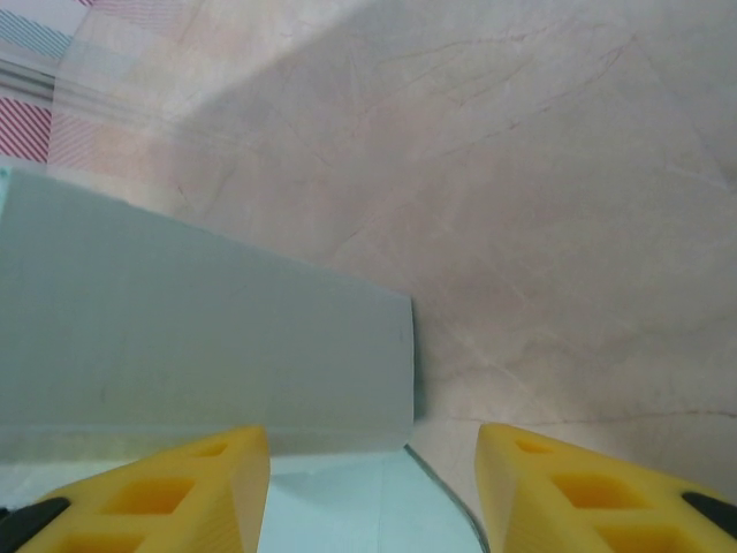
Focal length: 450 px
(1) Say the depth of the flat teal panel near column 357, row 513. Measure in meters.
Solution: 0.148 m, roughly.
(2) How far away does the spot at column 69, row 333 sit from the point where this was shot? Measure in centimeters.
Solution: Close to 7.3 cm.
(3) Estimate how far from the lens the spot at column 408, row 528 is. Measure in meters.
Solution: It's roughly 0.132 m from the lens.
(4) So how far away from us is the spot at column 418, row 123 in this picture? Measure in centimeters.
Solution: It's 14.2 cm away.
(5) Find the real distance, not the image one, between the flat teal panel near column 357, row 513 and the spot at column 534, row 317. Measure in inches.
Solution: The distance is about 3.5 in.
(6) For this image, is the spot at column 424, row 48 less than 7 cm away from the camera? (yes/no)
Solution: No.
